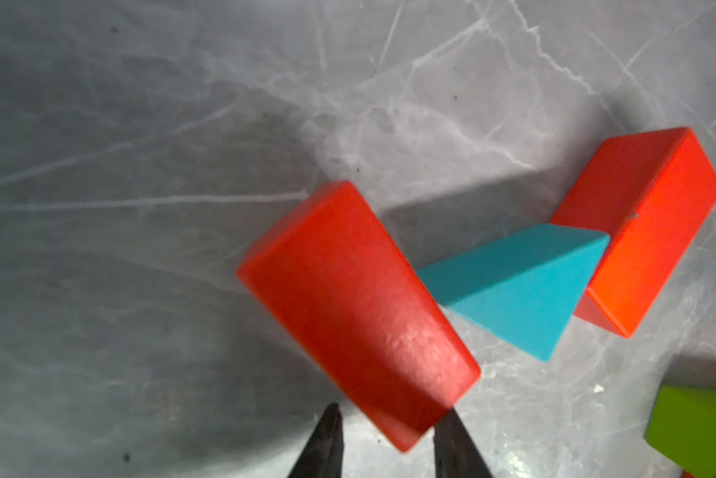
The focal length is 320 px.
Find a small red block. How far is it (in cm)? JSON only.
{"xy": [325, 270], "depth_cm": 6.8}
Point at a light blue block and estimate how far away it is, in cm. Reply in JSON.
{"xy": [516, 284], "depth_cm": 8.4}
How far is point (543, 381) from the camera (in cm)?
13.3
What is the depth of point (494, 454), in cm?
12.9
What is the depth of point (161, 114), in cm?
7.9
